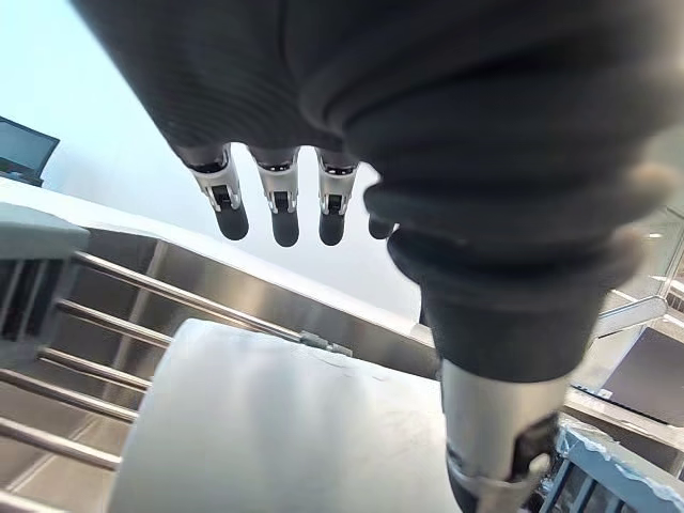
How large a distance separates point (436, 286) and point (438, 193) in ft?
0.06

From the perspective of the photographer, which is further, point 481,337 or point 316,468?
point 316,468

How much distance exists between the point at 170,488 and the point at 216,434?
0.055ft

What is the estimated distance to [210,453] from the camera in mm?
97

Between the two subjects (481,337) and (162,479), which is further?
(162,479)

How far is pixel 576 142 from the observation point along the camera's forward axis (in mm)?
47

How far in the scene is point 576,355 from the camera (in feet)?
0.22

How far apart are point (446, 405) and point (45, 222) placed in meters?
0.15

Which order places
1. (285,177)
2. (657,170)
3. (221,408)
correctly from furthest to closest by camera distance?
(285,177) > (221,408) > (657,170)

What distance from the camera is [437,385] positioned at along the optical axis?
0.483 feet

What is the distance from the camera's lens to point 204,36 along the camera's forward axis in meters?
0.07

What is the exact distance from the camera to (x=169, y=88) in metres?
0.08

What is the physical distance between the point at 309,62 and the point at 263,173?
0.330 feet

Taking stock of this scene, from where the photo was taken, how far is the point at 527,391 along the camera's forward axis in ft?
0.21

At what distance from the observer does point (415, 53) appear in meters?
0.05

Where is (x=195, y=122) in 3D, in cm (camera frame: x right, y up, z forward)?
(-4.4, 4.1, 9.2)

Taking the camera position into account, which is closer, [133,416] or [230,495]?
[230,495]

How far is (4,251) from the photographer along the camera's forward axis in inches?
4.06

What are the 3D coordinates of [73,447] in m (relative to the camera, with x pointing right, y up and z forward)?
(-0.081, -0.053, 0.094)

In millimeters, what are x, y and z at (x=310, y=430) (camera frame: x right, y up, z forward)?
(-14, -56, 111)

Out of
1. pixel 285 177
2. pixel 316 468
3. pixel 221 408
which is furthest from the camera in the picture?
pixel 285 177

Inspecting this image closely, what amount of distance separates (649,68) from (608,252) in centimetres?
2.9

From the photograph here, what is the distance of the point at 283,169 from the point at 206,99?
0.231 feet
